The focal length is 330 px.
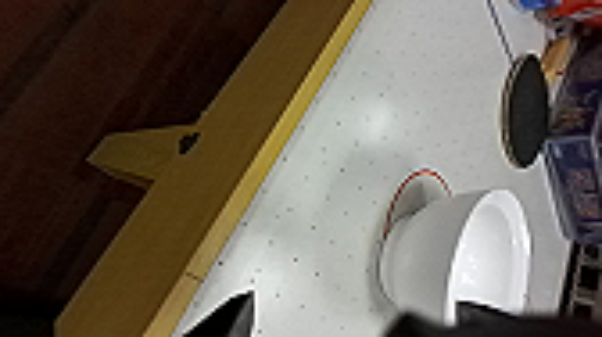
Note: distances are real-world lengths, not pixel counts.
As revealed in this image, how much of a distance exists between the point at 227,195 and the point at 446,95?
27.3cm

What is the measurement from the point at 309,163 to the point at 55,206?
0.805m

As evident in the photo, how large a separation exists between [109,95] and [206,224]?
0.813 metres

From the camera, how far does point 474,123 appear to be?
1.281 feet

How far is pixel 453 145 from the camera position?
1.186 ft

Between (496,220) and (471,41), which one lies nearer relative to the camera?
(496,220)

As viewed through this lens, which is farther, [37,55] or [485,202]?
[37,55]

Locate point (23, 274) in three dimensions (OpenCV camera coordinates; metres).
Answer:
(-0.634, 0.242, 0.743)

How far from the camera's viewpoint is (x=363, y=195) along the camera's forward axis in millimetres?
274

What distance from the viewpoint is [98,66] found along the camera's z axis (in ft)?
2.673

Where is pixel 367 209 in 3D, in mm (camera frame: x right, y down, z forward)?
(57, 35, 278)

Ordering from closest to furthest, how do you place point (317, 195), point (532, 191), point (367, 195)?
1. point (317, 195)
2. point (367, 195)
3. point (532, 191)

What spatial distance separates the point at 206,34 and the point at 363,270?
0.916 meters

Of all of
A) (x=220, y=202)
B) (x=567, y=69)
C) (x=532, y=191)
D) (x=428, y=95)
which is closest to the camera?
(x=220, y=202)

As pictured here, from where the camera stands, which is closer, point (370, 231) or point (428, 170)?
point (370, 231)

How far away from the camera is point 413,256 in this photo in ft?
0.806

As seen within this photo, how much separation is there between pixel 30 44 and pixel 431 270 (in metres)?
0.939

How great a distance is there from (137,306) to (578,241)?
782 millimetres

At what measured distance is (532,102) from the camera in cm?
47.5

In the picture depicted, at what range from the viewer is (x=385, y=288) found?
11.32 inches

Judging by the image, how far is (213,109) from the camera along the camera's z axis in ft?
0.998

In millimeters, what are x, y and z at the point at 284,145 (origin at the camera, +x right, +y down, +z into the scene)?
(-10, -15, 201)

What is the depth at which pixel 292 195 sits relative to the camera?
0.745ft
